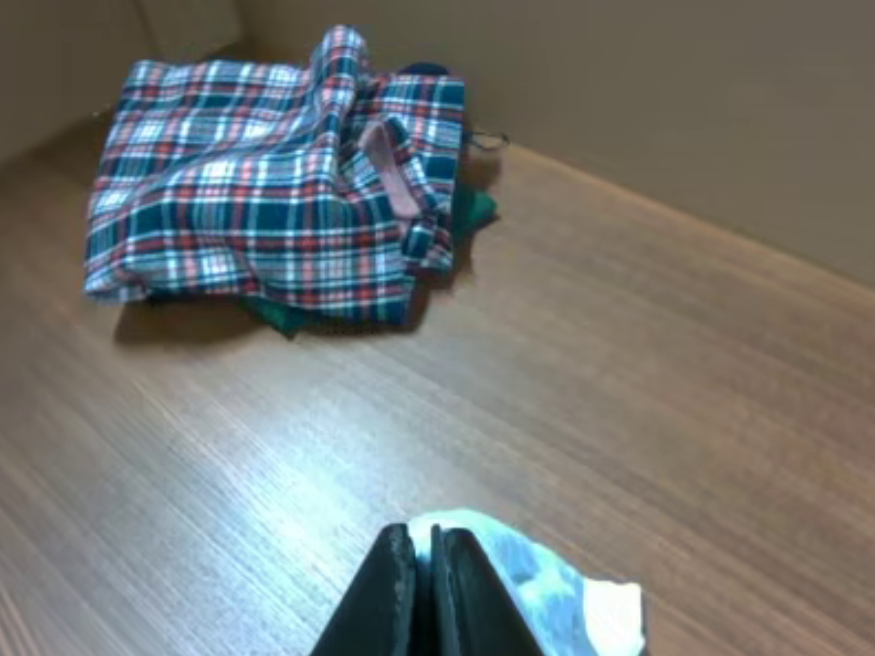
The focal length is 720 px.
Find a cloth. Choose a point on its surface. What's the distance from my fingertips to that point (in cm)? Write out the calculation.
Where the fingertips would meet: at (438, 559), depth ≈ 9.5 cm
Cloth: at (237, 206), depth ≈ 48.0 cm
Forward = object depth - fingertip depth = 48.0 - 9.5 = 38.5 cm
Right of the fingertips ≈ -13.5 cm
Down from the fingertips ≈ -9.5 cm
Distance = √(forward² + right² + down²) = √(38.5² + (-13.5)² + (-9.5)²) = 41.9 cm
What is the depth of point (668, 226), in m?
0.549
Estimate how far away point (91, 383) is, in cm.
49.8
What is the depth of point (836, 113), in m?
0.430
